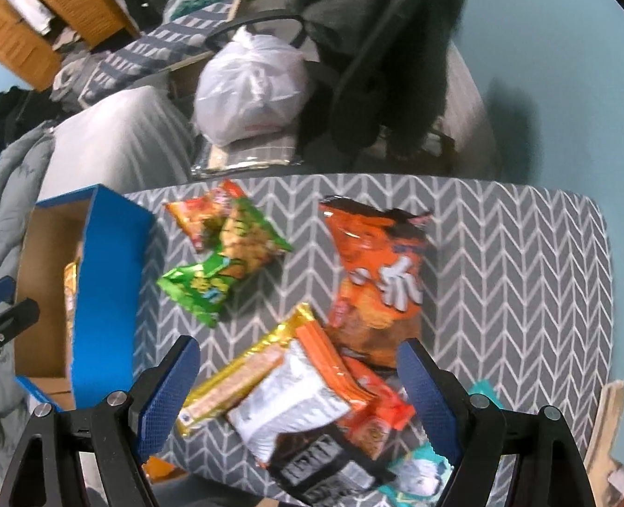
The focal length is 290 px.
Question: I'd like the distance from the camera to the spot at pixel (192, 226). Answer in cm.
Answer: 27.3 cm

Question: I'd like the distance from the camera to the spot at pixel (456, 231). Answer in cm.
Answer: 27.7 cm

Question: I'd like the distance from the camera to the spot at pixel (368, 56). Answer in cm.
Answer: 25.2 cm

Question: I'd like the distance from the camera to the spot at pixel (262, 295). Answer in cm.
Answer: 30.0 cm

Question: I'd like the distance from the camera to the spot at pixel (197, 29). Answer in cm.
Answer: 102.1 cm

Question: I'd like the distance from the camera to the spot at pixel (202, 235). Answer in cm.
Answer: 27.2 cm

